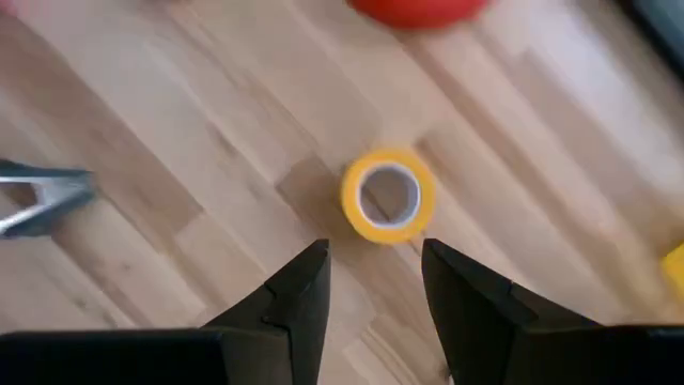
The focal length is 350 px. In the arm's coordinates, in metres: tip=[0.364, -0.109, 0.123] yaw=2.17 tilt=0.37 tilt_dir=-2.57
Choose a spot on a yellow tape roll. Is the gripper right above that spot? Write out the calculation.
Yellow tape roll: pixel (388, 196)
Where the gripper would land: (363, 223)
Offset right in the image ≈ 0.020 m
Offset up in the image ≈ 0.018 m
Image right, in the arm's axes = (cos(yaw), sin(yaw)) = (cos(2.17), sin(2.17)) = (-0.564, 0.826)
Image up, in the arm's axes = (-sin(yaw), cos(yaw)) = (-0.826, -0.564)
Move = offset right × image right + offset up × image up = 0.020 × (-0.564, 0.826) + 0.018 × (-0.826, -0.564) = (-0.026, 0.006) m
Goal = tip + move = (0.364, -0.109) + (-0.026, 0.006) = (0.338, -0.103) m
Distance to move = √((-0.026)² + 0.006²) = 0.027 m
Lined up (within 0.02 m)? 0.027 ≥ 0.02, so no
